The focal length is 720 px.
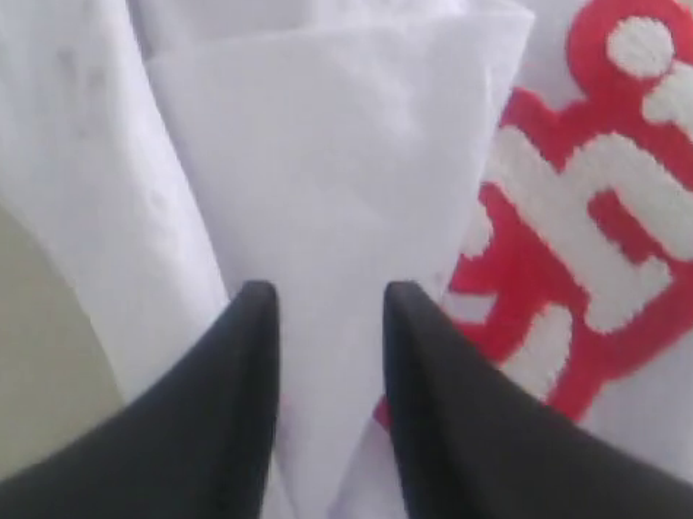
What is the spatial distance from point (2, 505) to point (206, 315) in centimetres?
14.6

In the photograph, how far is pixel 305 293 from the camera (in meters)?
0.210

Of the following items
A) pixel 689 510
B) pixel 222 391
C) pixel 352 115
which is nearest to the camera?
pixel 689 510

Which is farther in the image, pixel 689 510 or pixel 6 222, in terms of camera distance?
pixel 6 222

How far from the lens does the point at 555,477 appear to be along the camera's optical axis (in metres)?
0.067

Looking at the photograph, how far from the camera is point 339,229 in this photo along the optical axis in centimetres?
21.1

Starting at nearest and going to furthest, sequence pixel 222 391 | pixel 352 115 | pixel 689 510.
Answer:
1. pixel 689 510
2. pixel 222 391
3. pixel 352 115

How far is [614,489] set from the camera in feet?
0.211

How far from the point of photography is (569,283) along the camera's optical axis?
21.7 cm

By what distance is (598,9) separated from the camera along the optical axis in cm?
21.2

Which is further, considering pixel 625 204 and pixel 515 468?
pixel 625 204

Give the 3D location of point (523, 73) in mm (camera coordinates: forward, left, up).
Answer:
(217, -54, 57)

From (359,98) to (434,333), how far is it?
0.119 metres

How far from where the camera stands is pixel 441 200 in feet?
0.704

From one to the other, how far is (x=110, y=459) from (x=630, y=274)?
17.9cm

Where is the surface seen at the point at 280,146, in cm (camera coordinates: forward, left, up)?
(21.0, 1.9, 3.3)

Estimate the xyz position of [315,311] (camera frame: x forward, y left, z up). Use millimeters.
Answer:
(210, 9, -15)

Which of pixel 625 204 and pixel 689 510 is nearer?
pixel 689 510

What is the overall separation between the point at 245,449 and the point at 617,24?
0.172 meters

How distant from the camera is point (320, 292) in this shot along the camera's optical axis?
210mm

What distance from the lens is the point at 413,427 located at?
9.6 cm

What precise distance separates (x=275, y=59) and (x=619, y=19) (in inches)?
4.05
